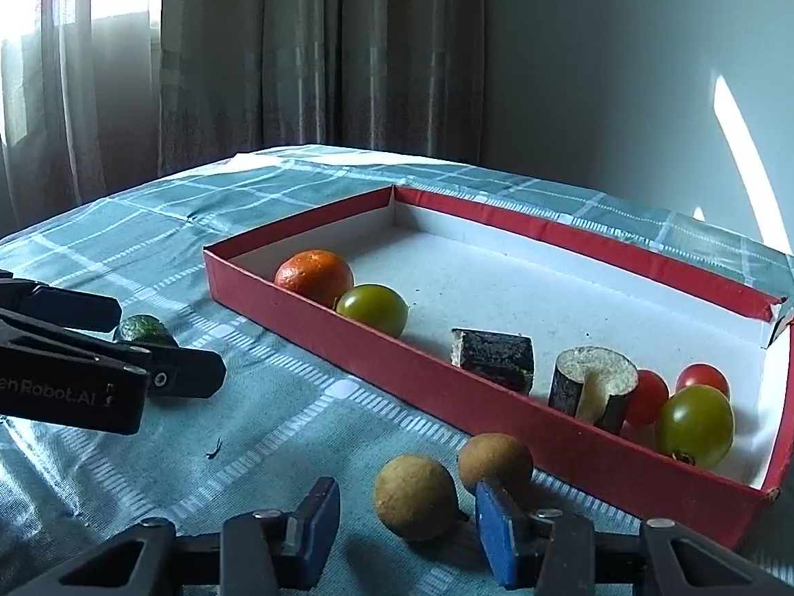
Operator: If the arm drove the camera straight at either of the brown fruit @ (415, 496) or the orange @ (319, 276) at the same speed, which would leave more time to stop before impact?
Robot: the orange
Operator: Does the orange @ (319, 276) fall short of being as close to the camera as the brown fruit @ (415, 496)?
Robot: yes
